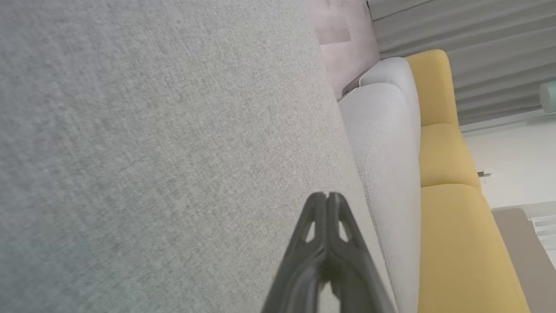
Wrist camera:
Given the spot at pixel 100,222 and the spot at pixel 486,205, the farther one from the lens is the spot at pixel 486,205.
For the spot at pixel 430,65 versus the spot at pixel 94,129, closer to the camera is the spot at pixel 94,129.
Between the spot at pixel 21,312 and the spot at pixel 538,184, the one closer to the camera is the spot at pixel 21,312.
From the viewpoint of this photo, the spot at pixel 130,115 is 5.1 inches away.
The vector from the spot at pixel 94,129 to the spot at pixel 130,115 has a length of 0.6 inches.
